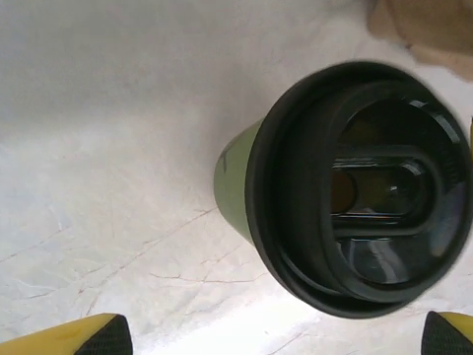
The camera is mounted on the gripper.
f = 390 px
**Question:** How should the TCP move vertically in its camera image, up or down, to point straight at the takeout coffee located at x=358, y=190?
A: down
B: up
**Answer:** B

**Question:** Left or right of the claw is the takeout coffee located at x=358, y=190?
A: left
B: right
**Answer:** B

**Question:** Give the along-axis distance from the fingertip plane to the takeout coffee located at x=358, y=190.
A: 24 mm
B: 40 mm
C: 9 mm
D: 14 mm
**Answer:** B

